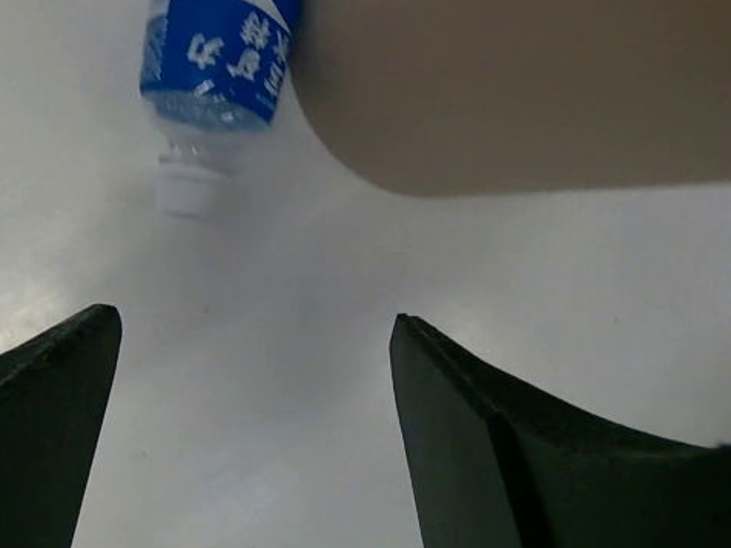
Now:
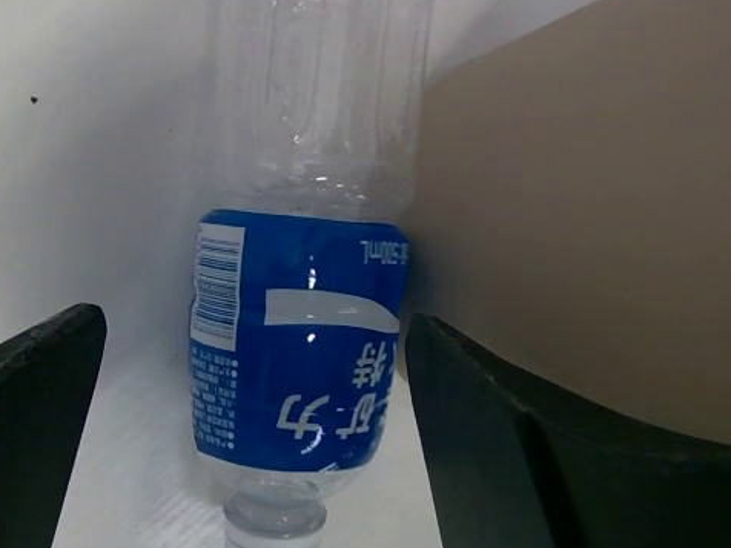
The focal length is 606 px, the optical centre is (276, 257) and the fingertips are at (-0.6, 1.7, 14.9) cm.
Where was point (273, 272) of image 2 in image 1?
out of view
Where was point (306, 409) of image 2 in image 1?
[206, 44]
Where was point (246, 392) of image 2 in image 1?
[170, 39]
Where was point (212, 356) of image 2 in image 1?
[155, 23]
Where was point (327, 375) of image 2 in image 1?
[223, 26]
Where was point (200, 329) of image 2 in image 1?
[153, 9]
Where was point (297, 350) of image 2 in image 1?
[204, 8]
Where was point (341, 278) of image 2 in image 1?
out of view
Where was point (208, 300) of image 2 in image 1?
out of view
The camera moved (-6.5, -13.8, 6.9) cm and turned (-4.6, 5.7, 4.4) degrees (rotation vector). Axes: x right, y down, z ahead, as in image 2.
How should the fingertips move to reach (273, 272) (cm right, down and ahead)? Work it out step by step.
Same point in image 1: out of view, so can't triangulate
Estimated depth ≈ 15.7 cm
Right of the camera = (x - centre x) × depth / focal length = (273 - 276) × 15.7 / 606 = -0.1 cm
Down from the camera = (y - centre y) × depth / focal length = (272 - 257) × 15.7 / 606 = 0.4 cm
From the fingertips = (right, down, depth) - fingertips = (-0.1, 0.4, 15.7) - (-0.6, 1.7, 14.9) = (0.5, -1.3, 0.8) cm
Would the fingertips close on that exact spot? maybe
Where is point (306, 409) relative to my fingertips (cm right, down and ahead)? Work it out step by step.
Same point in image 1: (206, 44)
Lens distortion: small
Without the rotation = (206, 44) rotated by (4.6, -5.7, -4.4) degrees = (122, -8)
Parallax in y = -8 - 409 = -417 px
Pixels from centre = -8 - 257 = -265 px
Depth = (focal length × move down - pixels from centre × move ahead) / parallax = (606 × (-13.8) - (-265) × 6.9) / (-417) = (-8362.8 - (-1828.5)) / (-417) = -6534.3 / (-417) = 15.7 cm
Right of the camera = (x - centre x) × depth / focal length = (306 - 276) × 15.7 / 606 = 0.8 cm
Down from the camera = (y - centre y) × depth / focal length = (409 - 257) × 15.7 / 606 = 3.9 cm
From the fingertips = (right, down, depth) - fingertips = (0.8, 3.9, 15.7) - (-0.6, 1.7, 14.9) = (1.4, 2.2, 0.8) cm
Would the fingertips close on that exact spot? no
